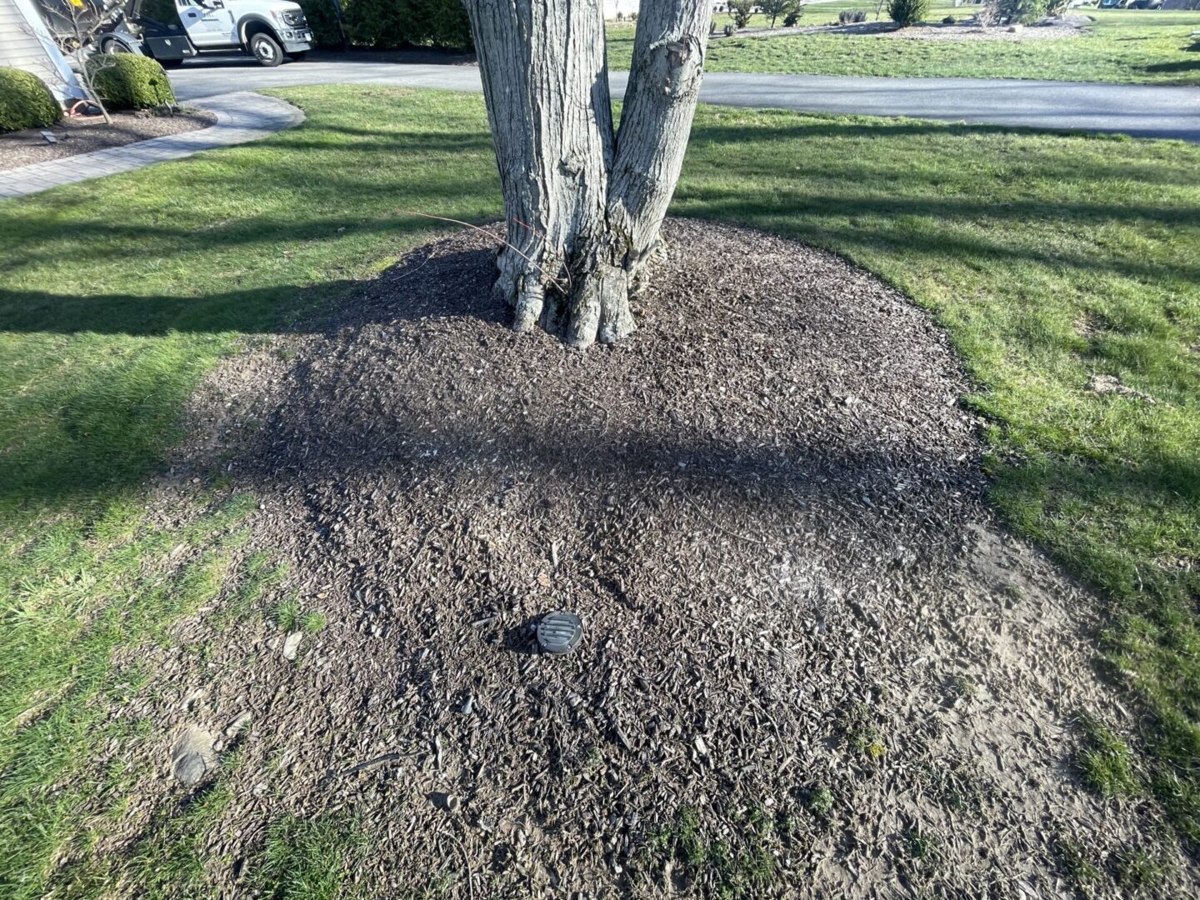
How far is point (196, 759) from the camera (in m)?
1.926
